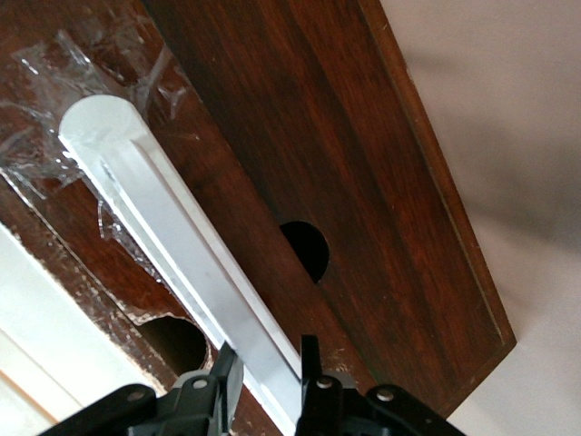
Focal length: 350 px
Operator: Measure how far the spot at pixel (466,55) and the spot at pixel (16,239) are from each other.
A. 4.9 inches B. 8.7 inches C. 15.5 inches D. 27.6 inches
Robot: B.
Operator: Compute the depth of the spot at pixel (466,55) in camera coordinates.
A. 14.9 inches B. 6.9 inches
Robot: B.
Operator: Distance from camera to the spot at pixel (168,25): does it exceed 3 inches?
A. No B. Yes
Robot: B.
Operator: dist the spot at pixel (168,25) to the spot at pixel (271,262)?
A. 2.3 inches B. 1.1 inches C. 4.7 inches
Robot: C.
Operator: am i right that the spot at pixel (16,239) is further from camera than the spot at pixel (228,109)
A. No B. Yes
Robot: A.
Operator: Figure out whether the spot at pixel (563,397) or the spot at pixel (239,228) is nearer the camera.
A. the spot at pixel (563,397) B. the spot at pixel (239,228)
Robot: B.
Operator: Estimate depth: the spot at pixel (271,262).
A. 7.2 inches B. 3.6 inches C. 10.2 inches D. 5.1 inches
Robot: A.
